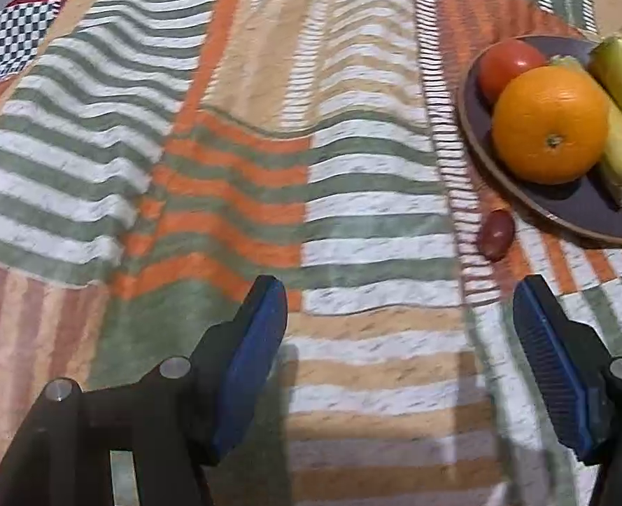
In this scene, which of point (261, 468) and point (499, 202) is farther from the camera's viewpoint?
point (499, 202)

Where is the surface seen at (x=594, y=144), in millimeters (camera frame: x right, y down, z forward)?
(147, -53, 185)

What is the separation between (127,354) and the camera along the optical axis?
0.177 meters

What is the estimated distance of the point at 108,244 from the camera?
204mm

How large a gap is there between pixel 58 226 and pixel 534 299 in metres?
0.225

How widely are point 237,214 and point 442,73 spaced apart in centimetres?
18.0

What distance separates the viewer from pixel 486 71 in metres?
0.234

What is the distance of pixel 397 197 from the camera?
8.59 inches

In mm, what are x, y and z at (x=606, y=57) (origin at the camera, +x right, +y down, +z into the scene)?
(184, -119, 204)

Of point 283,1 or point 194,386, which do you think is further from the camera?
point 283,1

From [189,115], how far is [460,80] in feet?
0.605

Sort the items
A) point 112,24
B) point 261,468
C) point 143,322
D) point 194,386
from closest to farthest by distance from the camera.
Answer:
point 194,386, point 261,468, point 143,322, point 112,24

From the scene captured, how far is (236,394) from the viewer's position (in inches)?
3.45

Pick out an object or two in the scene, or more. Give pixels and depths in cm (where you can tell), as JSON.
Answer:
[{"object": "striped patchwork cloth", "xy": [232, 141], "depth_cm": 24.3}, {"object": "small dark red fruit", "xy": [496, 234], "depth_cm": 19.8}, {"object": "red tomato", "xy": [510, 68]}, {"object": "dark plate", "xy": [583, 215], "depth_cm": 20.7}]

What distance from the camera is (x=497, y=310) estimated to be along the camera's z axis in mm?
189

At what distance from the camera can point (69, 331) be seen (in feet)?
0.619

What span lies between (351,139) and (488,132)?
0.084m

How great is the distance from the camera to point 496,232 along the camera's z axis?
0.198m
